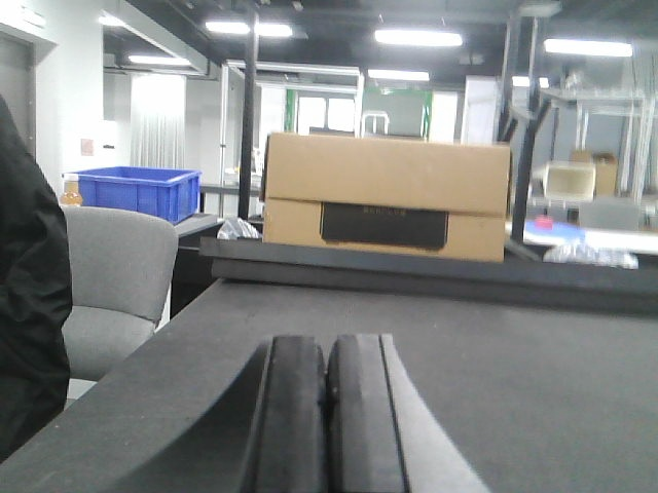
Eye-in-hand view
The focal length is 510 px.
viewer distance to point (405, 178): 97.4 cm.
farther from camera (point (489, 148) vs point (318, 444)): Point (489, 148).
lens-to-point (166, 204) distance: 167.6 cm.
